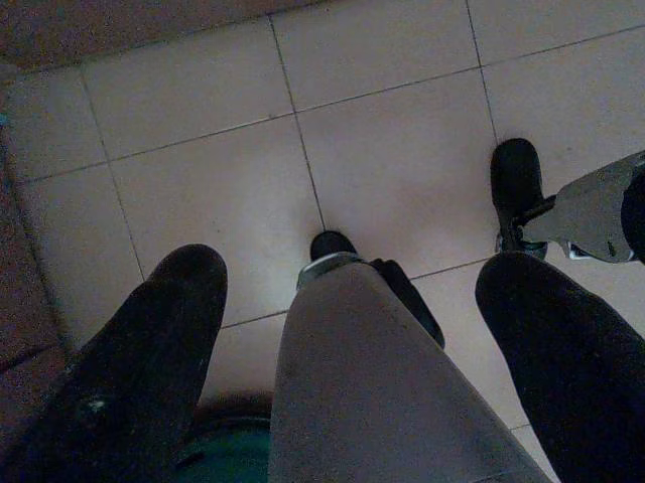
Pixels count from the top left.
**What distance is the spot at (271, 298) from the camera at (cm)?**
63.1 cm

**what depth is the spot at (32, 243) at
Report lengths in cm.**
60.9 cm

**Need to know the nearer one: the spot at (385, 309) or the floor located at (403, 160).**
the spot at (385, 309)

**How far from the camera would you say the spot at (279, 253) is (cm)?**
62.6 cm

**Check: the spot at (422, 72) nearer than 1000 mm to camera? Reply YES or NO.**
YES

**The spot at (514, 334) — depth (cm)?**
8.8 cm

